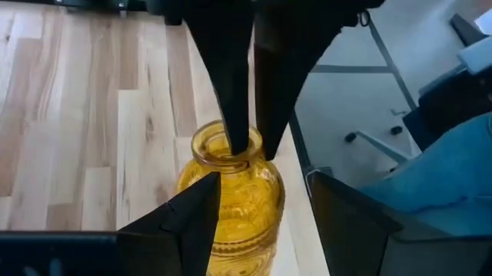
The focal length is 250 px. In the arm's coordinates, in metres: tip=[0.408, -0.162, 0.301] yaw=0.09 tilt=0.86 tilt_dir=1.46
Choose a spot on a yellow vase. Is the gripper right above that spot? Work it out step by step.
Yellow vase: at (254, 195)
Where the gripper would land: (258, 196)
Offset right in the image ≈ -0.003 m
Offset up in the image ≈ 0.000 m
Image right, in the arm's axes = (cos(yaw), sin(yaw)) = (cos(0.09), sin(0.09)) = (0.996, 0.090)
Image up, in the arm's axes = (-sin(yaw), cos(yaw)) = (-0.090, 0.996)
Move = offset right · image right + offset up · image up = -0.003 · (0.996, 0.090) + 0.000 · (-0.090, 0.996) = (-0.003, 0.000) m
Goal = tip + move = (0.408, -0.162) + (-0.003, 0.000) = (0.405, -0.162) m
Distance to move = √((-0.003)² + 0.000²) = 0.003 m
Lined up (within 0.02 m)? 0.003 < 0.02, so yes
